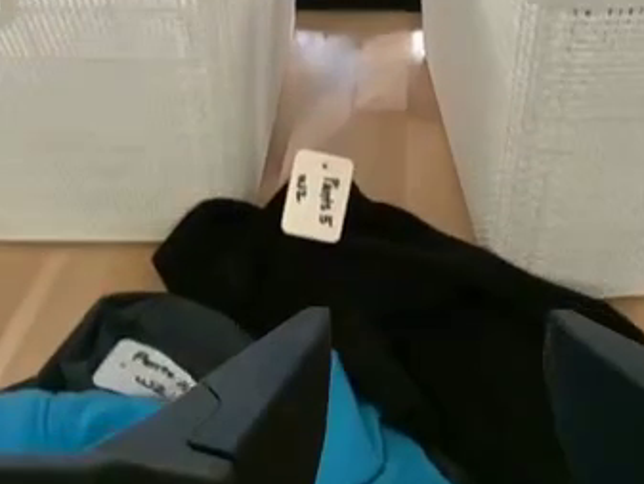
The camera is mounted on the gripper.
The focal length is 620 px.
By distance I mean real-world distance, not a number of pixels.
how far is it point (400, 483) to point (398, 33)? The 3D distance between point (400, 483) and point (398, 33) comes to 471 mm.
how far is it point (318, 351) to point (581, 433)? The 3D distance between point (318, 351) and point (581, 433) comes to 40 mm.
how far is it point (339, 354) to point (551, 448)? The 3D distance between point (339, 354) and point (551, 448) comes to 109 mm.
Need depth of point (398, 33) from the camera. The depth of point (398, 33) is 610 mm.
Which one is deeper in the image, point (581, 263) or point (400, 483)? Comparing point (400, 483) with point (581, 263), the object at greater depth is point (581, 263).
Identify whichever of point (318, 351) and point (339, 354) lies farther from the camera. Of point (318, 351) and point (339, 354), the more distant from the viewpoint is point (339, 354).
